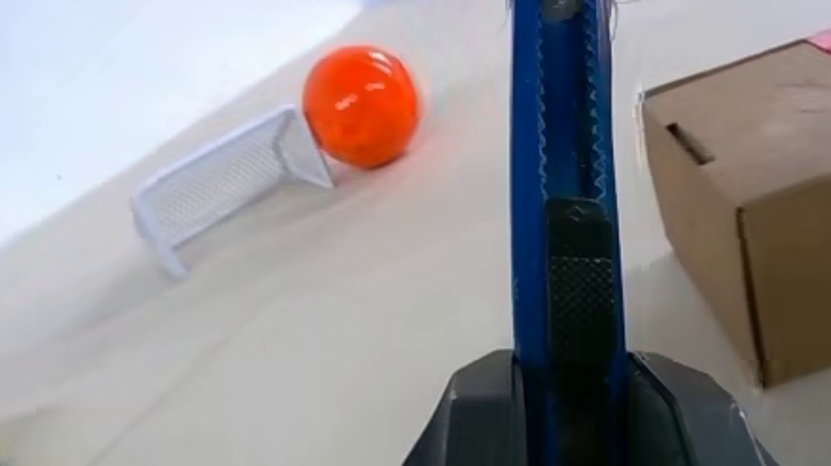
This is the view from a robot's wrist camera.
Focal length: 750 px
Based on this photo, what's the distance between the orange ball and the small white goal? No need to be exact. Answer: I'd say 0.10 m.
What's the z-distance of the orange ball from the camera? No need to be exact. Answer: 0.42 m, roughly.
Do you know how wide the orange ball is? No need to be exact. Answer: It's about 0.07 m across.
